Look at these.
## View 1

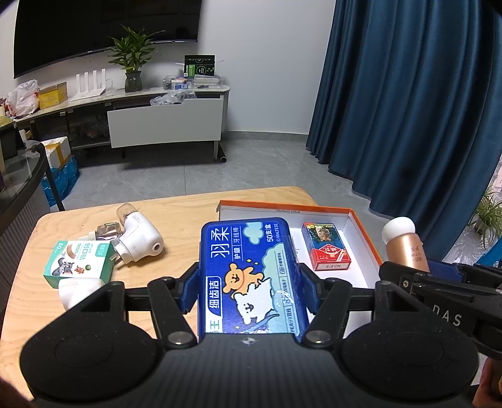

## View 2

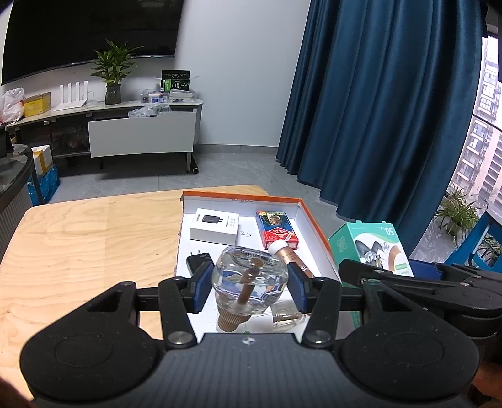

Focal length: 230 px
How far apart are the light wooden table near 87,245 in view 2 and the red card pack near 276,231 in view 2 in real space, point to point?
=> Around 12.8 inches
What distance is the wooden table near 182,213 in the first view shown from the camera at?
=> Around 15.7 inches
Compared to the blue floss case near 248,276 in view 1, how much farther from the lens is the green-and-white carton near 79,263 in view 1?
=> Around 4.7 inches
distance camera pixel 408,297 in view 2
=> Around 3.6 inches
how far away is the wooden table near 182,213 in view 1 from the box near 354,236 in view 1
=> Around 11.7 inches
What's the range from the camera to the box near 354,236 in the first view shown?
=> Around 14.4 inches
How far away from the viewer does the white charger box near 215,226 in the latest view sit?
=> Around 14.7 inches
